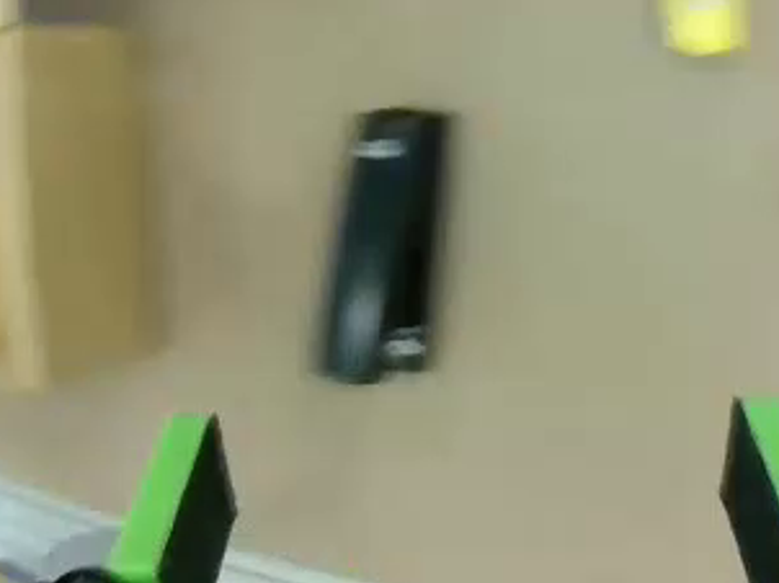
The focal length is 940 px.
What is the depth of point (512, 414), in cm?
40.7
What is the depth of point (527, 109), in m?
0.392
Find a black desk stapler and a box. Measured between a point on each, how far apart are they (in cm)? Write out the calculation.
Black desk stapler: at (377, 300), depth ≈ 37.9 cm
Box: at (6, 140), depth ≈ 41.3 cm
Gap in the image plane ≈ 19.6 cm
Depth gap = 41.3 − 37.9 = 3.4 cm
Straight-line distance = √(gap in the image plane² + depth gap²) = √(19.6² + 3.4²) = 19.9 cm
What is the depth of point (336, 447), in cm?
45.0
